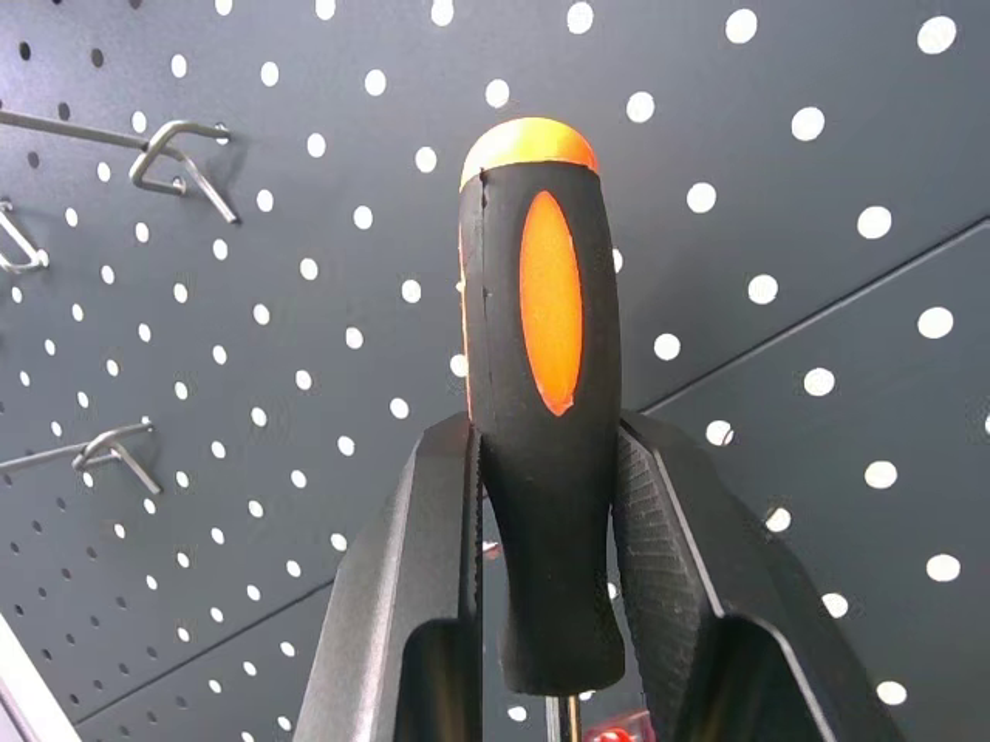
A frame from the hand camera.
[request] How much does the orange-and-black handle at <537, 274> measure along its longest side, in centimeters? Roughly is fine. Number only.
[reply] 9
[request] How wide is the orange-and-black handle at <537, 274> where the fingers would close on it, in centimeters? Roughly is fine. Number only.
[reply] 2
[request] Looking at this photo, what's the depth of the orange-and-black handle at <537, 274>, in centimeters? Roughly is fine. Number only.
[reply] 8
